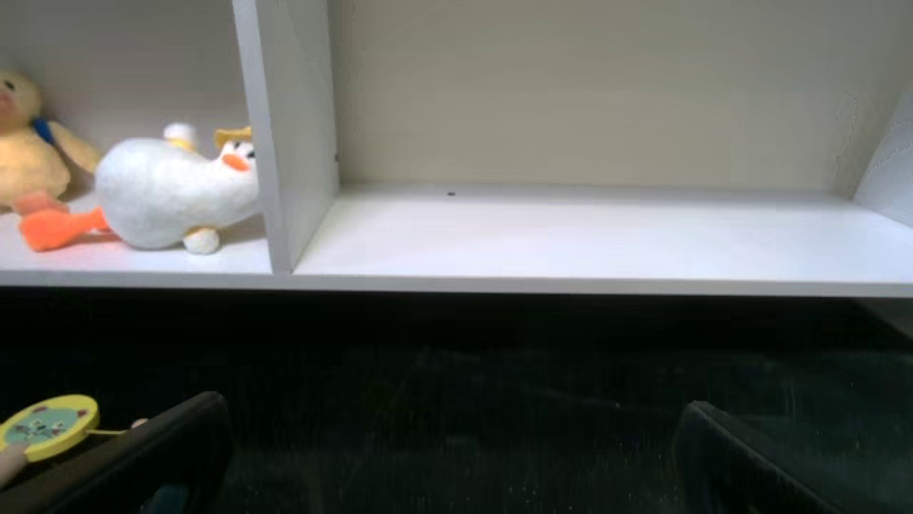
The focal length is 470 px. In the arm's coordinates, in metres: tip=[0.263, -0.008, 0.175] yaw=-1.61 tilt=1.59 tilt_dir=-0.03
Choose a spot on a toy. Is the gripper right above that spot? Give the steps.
Toy: at (176, 194)
Going straight down, the gripper lands: below the image
Gap right in the image ≈ -0.197 m
Gap up in the image ≈ 0.227 m
Image right, in the arm's axes = (cos(yaw), sin(yaw)) = (cos(-1.61), sin(-1.61)) = (-0.039, -0.999)
Image up, in the arm's axes = (-sin(yaw), cos(yaw)) = (0.999, -0.039)
Move = gap right × image right + gap up × image up = -0.197 × (-0.039, -0.999) + 0.227 × (0.999, -0.039) = (0.234, 0.188) m
Target = tip + move = (0.263, -0.008) + (0.234, 0.188) = (0.497, 0.180) m
Distance to move = √(0.234² + 0.188²) = 0.300 m
Lined up (within 0.02 m)? 0.300 ≥ 0.02, so no
